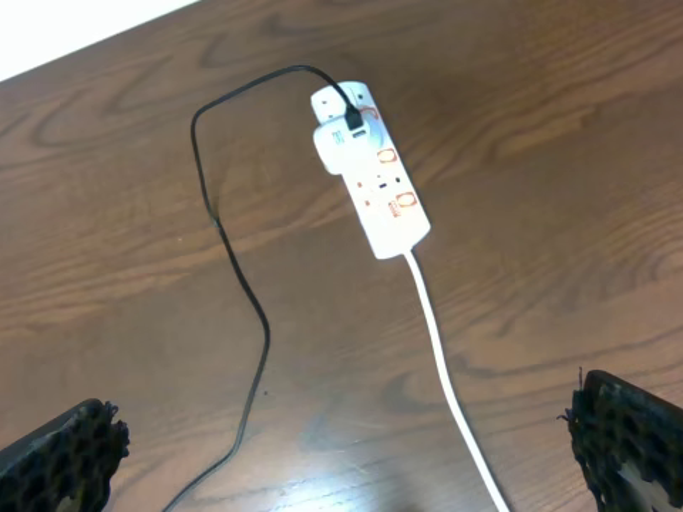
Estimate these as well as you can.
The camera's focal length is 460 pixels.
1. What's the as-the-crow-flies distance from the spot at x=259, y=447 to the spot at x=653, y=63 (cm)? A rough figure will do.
60 centimetres
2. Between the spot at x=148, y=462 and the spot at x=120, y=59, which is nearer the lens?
The spot at x=148, y=462
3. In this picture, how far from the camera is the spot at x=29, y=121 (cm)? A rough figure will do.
58 centimetres
